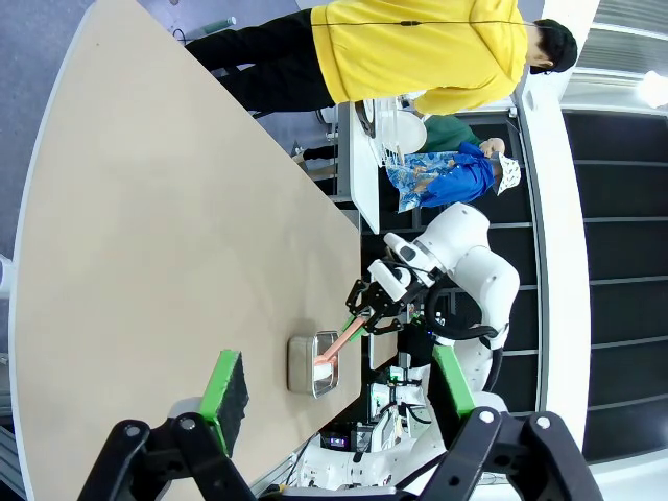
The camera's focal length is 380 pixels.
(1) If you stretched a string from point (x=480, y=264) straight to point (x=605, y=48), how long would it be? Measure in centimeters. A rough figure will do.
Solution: 366 cm.
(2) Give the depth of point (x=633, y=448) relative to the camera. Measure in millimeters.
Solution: 2490 mm.
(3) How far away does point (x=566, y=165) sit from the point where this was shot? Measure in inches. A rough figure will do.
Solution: 122 in.
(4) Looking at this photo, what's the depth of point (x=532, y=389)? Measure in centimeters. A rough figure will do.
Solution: 304 cm.
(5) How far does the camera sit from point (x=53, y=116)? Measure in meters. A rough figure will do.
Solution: 0.23 m.
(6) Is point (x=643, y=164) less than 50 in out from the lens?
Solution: No.
